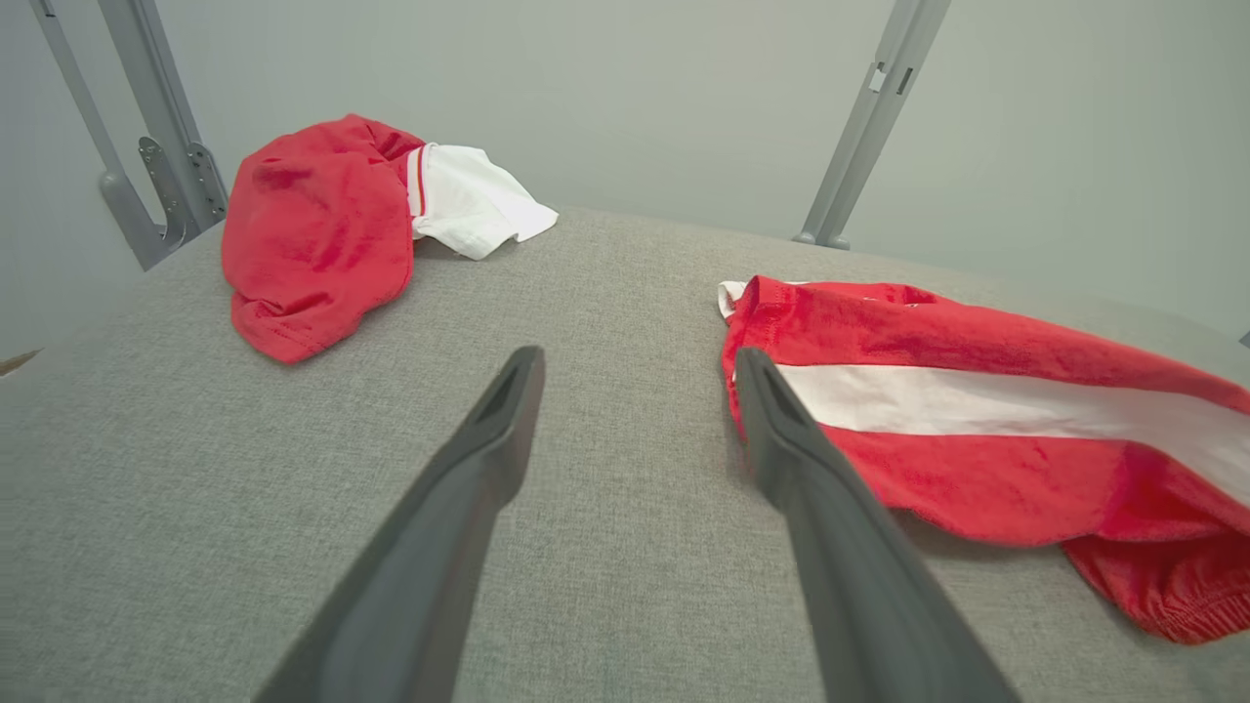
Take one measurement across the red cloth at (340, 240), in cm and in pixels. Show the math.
True size ≈ 12.2 cm
Endpoints: (225, 230), (413, 247)
Size in pixels = sqrt((413 - 225)^2 + (247 - 230)^2) = 189 px
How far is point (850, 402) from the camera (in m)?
0.240
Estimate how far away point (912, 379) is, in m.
0.233
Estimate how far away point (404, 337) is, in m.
0.263
